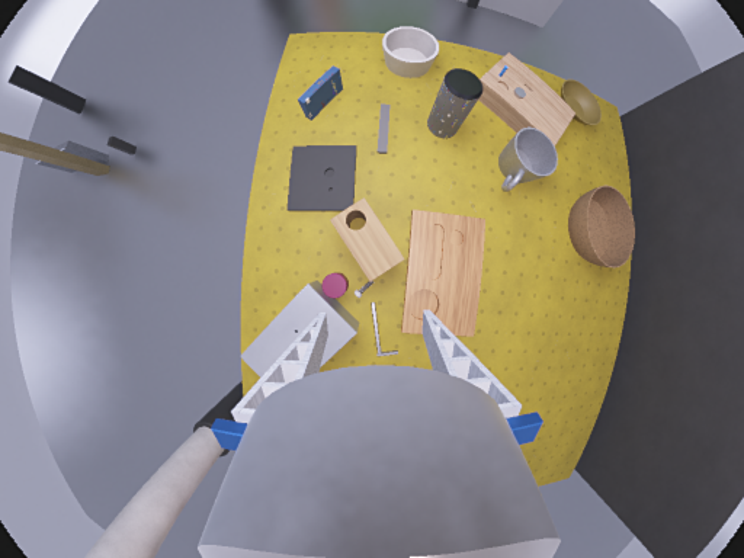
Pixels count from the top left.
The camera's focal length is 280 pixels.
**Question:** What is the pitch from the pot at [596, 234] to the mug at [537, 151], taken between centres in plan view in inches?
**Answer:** 8.0

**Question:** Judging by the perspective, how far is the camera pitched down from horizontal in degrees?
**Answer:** 86

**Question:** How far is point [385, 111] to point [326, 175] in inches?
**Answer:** 5.8

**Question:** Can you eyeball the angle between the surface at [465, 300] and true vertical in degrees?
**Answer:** 90

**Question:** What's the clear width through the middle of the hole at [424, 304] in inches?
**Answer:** 1.9

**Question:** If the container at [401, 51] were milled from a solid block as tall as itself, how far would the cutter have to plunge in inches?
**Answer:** 2.0

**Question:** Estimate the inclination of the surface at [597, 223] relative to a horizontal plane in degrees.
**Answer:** 0

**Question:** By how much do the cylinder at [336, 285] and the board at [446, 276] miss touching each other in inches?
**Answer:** 3.4

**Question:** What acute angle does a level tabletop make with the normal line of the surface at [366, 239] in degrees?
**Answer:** 90

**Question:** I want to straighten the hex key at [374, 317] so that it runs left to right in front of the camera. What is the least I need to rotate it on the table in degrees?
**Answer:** 83

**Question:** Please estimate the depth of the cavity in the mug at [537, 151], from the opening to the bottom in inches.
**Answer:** 2.7

